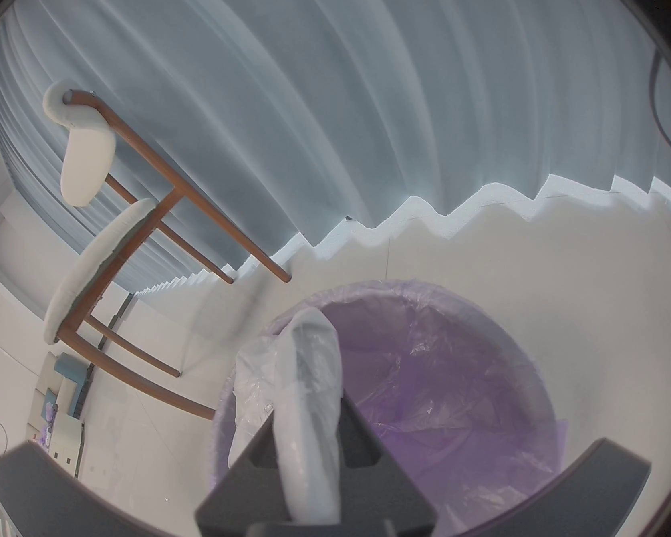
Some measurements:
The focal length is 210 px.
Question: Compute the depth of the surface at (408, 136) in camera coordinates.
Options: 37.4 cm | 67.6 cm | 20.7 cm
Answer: 37.4 cm

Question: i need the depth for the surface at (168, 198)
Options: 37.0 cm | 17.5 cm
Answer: 37.0 cm

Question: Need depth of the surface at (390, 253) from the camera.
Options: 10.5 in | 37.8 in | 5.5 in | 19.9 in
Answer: 19.9 in

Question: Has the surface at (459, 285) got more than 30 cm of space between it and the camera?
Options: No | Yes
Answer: Yes

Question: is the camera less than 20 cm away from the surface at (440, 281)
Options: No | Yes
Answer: No

